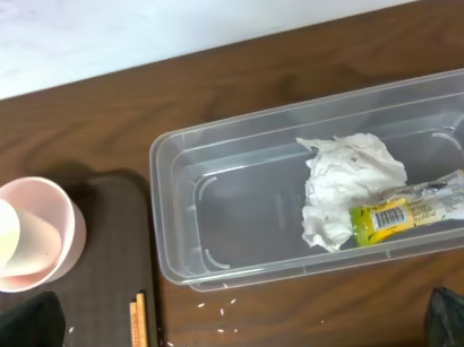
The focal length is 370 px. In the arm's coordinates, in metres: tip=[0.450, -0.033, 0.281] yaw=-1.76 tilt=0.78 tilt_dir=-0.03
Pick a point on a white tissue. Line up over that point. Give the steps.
White tissue: at (354, 166)
Where the gripper would land: (281, 318)
Gap right in the image ≈ 0.077 m
Gap up in the image ≈ 0.142 m
Image right, in the arm's axes = (cos(yaw), sin(yaw)) = (cos(-1.76), sin(-1.76)) = (-0.188, -0.982)
Image up, in the arm's axes = (-sin(yaw), cos(yaw)) = (0.982, -0.188)
Move = gap right × image right + gap up × image up = 0.077 × (-0.188, -0.982) + 0.142 × (0.982, -0.188) = (0.125, -0.102) m
New position = tip + move = (0.450, -0.033) + (0.125, -0.102) = (0.575, -0.135) m
Distance to move = √(0.125² + (-0.102)²) = 0.161 m
Lined up before the move (within 0.02 m)? 0.161 ≥ 0.02, so no
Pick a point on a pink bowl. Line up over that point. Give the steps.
Pink bowl: at (34, 194)
Where the gripper would land: (281, 318)
Gap right in the image ≈ -0.264 m
Gap up in the image ≈ 0.124 m
Image right, in the arm's axes = (cos(yaw), sin(yaw)) = (cos(-1.76), sin(-1.76)) = (-0.188, -0.982)
Image up, in the arm's axes = (-sin(yaw), cos(yaw)) = (0.982, -0.188)
Move = gap right × image right + gap up × image up = -0.264 × (-0.188, -0.982) + 0.124 × (0.982, -0.188) = (0.171, 0.236) m
New position = tip + move = (0.450, -0.033) + (0.171, 0.236) = (0.621, 0.203) m
Distance to move = √(0.171² + 0.236²) = 0.291 m
Lined up before the move (within 0.02 m)? 0.291 ≥ 0.02, so no
